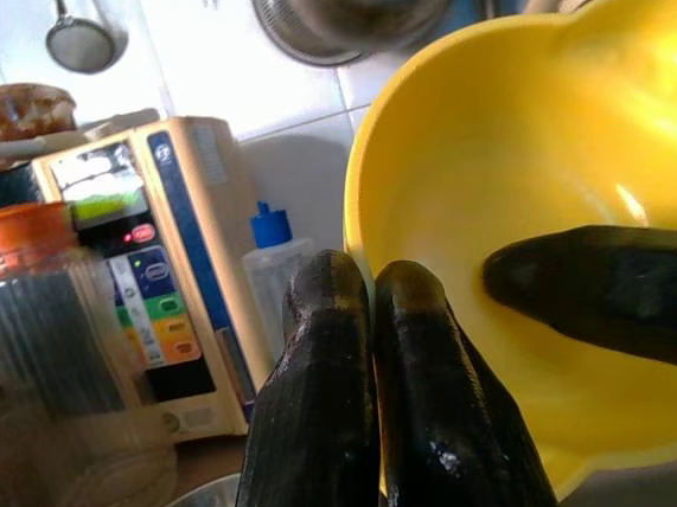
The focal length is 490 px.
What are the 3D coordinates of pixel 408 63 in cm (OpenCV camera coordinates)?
(1.8, -5.0, 12.6)

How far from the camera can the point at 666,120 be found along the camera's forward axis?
151 mm

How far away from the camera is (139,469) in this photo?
0.39m

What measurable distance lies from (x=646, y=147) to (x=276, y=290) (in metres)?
0.27

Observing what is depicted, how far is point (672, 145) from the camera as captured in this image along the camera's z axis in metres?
0.15

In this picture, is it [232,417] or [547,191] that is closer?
[547,191]

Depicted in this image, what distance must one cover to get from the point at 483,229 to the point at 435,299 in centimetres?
8.4

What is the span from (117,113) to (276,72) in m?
0.20

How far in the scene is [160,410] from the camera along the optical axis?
408 millimetres

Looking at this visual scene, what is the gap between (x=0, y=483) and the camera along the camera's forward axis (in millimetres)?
325

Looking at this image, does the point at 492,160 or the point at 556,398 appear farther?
the point at 492,160

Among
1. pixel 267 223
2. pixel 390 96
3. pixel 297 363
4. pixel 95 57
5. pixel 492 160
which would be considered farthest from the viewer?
pixel 95 57

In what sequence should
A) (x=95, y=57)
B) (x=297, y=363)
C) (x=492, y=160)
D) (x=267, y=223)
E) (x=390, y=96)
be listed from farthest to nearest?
(x=95, y=57)
(x=267, y=223)
(x=492, y=160)
(x=390, y=96)
(x=297, y=363)

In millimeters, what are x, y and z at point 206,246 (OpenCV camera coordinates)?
(-104, -5, 376)

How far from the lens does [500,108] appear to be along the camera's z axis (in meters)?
0.16

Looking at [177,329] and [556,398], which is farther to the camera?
[177,329]

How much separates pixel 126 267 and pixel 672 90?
37.1cm

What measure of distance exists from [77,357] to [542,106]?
1.198 feet

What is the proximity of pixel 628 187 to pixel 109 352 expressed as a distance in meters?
0.38

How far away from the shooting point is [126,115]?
21.93 inches

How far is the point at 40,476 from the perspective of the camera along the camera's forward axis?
1.152ft

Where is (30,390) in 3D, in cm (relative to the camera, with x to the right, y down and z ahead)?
(-23.0, 10.2, 35.3)

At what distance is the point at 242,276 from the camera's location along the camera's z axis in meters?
0.38
